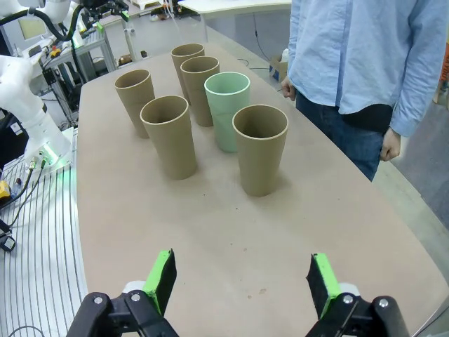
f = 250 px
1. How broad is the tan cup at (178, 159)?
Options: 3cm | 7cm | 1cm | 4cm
7cm
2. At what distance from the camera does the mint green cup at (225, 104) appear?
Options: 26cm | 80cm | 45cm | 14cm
45cm
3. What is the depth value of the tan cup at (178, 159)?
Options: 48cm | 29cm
48cm
